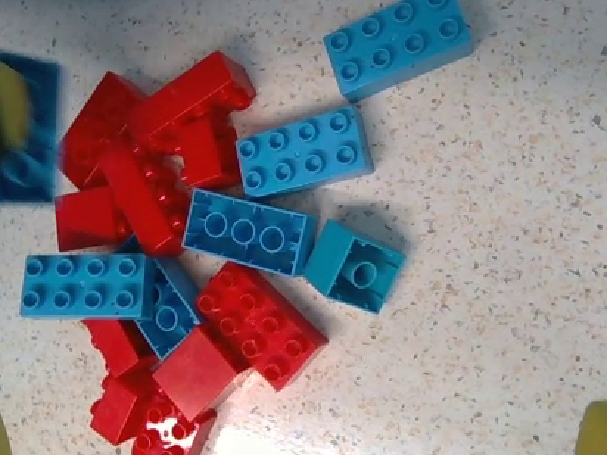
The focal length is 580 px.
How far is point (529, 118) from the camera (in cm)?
26.5
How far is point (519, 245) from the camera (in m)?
0.26
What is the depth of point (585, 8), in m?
0.26
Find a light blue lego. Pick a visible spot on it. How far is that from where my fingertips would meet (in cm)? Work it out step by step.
Where the fingertips would meet: at (290, 430), depth: about 9.3 cm
Light blue lego: at (405, 40), depth: about 26.5 cm
Ahead = object depth - fingertip depth = 26.5 - 9.3 = 17.2 cm
Right of the fingertips: about 5.6 cm
Down from the fingertips: about -11.6 cm
Total distance = sqrt(ahead^2 + right^2 + down^2) = sqrt(17.2^2 + 5.6^2 + (-11.6)^2) = 21.5 cm
